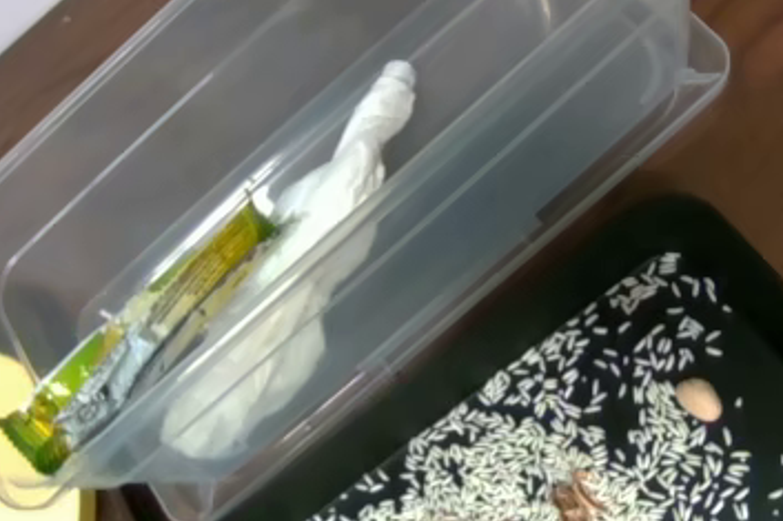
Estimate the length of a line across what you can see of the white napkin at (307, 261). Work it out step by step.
Actual size ≈ 19.7 cm
Opposite edges: (206, 458), (409, 66)
Size in pixels = √((409 - 206)² + (458 - 66)²) = 441 px
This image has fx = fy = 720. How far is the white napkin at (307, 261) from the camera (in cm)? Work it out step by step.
Depth = focal length × actual size / size in pixels = 720 × 19.7 / 441 = 32.2 cm
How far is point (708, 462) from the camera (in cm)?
27.6
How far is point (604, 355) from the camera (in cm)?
29.8
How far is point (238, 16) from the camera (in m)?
0.291
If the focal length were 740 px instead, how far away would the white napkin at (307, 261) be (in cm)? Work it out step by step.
Depth = focal length × actual size / size in pixels = 740 × 19.7 / 441 = 33.1 cm
